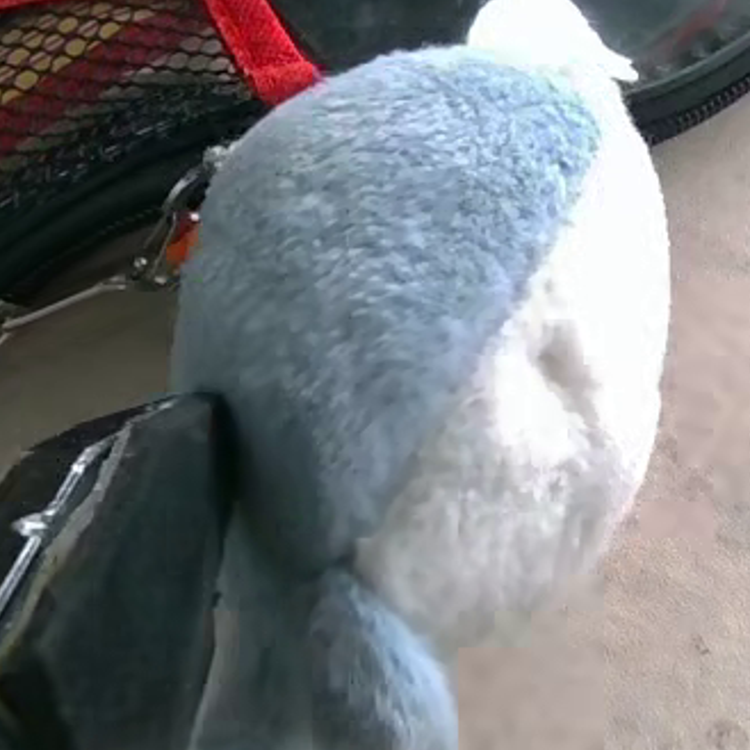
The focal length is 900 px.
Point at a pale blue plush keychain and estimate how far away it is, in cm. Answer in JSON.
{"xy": [425, 295], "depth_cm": 8.8}
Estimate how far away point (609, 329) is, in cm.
9.3
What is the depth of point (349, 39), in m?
0.16
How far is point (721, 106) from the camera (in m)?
0.16
